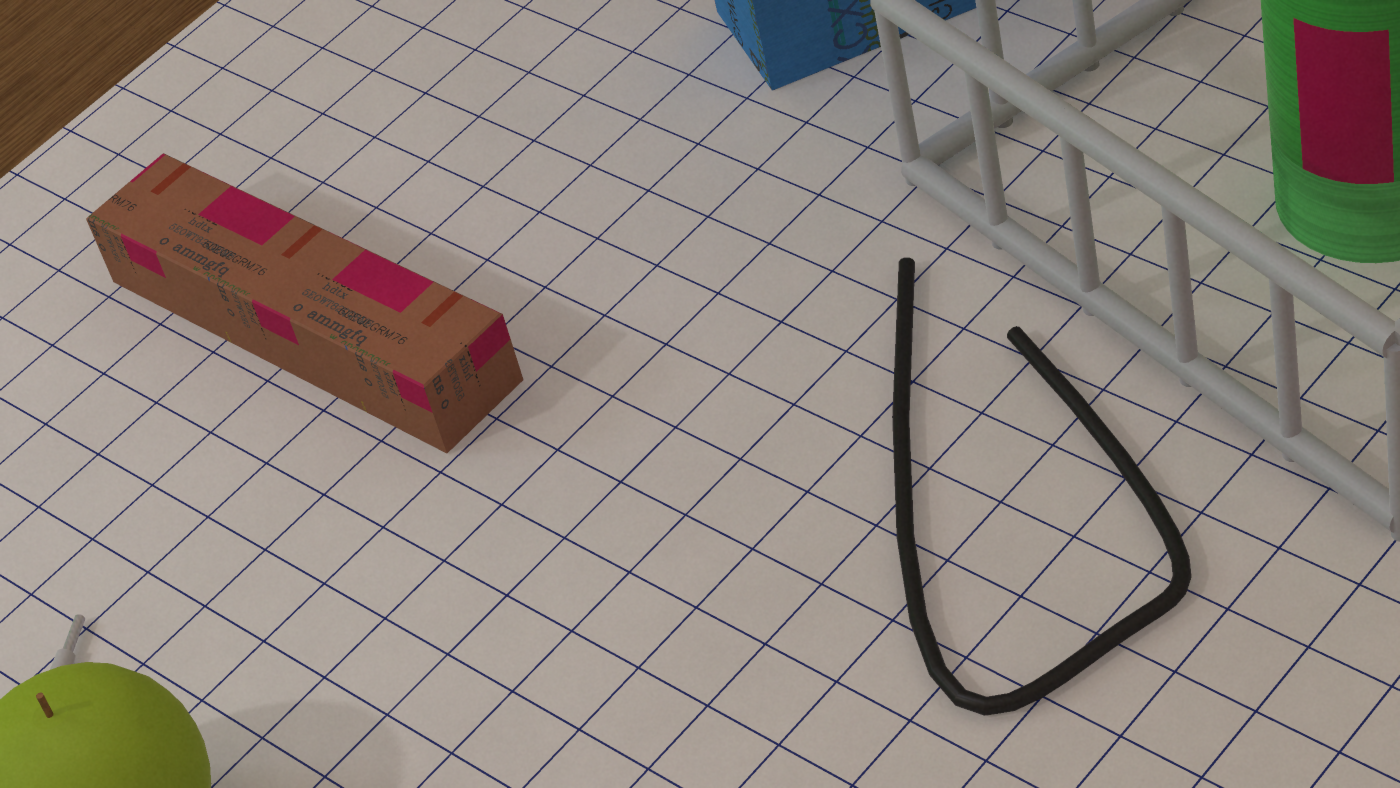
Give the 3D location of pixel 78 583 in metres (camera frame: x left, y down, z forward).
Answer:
(0.232, 0.071, 1.180)

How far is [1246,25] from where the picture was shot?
128.0cm

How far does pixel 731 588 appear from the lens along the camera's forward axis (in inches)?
44.08

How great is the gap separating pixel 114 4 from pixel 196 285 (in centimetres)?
156.5

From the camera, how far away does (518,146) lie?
1.310 metres

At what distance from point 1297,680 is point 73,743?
0.402 metres

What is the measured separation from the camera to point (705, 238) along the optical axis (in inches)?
49.21

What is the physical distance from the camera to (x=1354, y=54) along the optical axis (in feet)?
3.620

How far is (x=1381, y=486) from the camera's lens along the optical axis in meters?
1.081

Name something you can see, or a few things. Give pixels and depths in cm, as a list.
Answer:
- box (308,301): 121.0 cm

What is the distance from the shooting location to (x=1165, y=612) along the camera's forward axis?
1.073m

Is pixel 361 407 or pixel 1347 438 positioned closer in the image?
pixel 1347 438

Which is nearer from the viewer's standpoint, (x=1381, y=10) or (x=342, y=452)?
(x=1381, y=10)

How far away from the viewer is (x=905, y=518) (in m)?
1.119

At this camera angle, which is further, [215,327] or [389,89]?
[389,89]

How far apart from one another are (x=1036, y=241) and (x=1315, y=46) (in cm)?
14.0

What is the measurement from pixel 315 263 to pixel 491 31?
18.7 centimetres

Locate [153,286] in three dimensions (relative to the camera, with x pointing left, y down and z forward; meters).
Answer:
(0.220, -0.043, 1.271)
